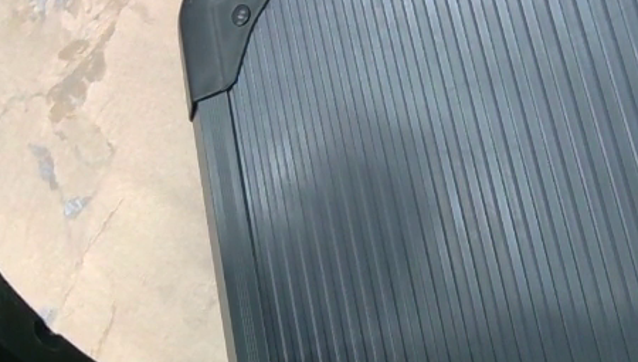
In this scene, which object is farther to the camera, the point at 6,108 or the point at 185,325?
the point at 6,108

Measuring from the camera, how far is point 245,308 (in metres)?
0.162

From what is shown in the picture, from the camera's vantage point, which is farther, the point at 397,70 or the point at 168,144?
the point at 168,144

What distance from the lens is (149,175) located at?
1.081 feet

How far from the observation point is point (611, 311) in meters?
0.118

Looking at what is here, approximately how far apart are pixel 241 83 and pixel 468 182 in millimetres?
71

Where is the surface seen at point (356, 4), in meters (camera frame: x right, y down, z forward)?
(0.009, -0.043, 0.157)

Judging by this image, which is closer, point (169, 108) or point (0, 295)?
point (0, 295)

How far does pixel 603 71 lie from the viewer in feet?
0.411

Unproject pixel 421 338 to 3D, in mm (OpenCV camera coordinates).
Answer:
(23, 35, 136)

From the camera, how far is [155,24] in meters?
0.341

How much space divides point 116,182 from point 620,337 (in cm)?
28.5

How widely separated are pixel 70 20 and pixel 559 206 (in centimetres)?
34.4

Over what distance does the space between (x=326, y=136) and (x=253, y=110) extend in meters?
0.025

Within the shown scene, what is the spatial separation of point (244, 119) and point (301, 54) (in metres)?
0.024

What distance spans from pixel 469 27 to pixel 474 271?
0.054 metres

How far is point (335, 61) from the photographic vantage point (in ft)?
0.518

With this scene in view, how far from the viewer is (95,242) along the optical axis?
1.135 ft

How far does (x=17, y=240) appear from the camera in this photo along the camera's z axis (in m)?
0.387

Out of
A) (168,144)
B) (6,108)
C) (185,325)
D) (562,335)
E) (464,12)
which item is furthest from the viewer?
(6,108)

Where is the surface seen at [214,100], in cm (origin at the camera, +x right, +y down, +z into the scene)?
(-3.0, -2.3, 17.7)

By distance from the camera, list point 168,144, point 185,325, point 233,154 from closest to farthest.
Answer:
point 233,154 → point 185,325 → point 168,144

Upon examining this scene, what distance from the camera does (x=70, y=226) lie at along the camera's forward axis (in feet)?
1.183
